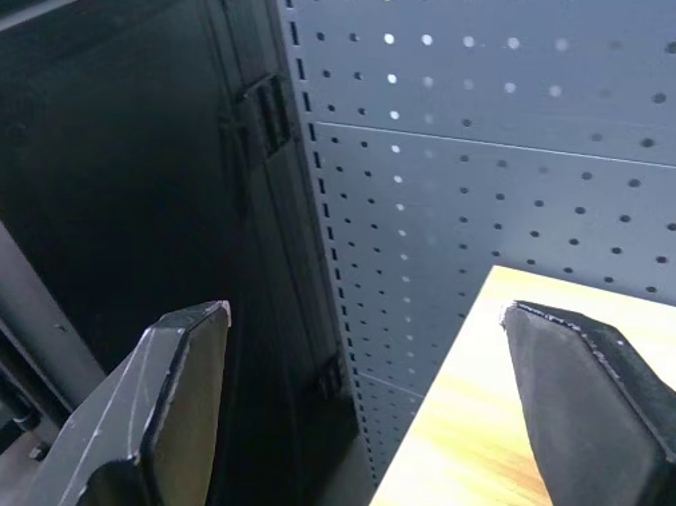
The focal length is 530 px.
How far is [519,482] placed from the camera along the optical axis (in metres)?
0.277

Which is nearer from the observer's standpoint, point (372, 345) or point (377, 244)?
point (377, 244)

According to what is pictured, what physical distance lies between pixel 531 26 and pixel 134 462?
1.046 feet

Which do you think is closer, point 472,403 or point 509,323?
point 509,323

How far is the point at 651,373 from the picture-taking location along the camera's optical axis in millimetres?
73

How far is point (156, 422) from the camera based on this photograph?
6.4cm

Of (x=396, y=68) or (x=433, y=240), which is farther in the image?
(x=433, y=240)

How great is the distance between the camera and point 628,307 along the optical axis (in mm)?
367

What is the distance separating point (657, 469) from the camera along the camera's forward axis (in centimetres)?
6.2

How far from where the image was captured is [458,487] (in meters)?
0.278

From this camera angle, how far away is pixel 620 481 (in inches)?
2.65

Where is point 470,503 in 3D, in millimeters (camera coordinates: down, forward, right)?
(132, 271, 69)

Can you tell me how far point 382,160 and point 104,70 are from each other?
230 mm

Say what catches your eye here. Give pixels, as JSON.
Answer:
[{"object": "dark cabinet", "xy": [98, 191]}]

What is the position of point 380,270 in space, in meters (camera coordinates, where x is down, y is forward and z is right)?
(0.018, 0.527, 0.041)

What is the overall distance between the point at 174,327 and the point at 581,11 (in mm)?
294

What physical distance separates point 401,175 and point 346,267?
0.153m

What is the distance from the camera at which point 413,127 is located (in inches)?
15.55
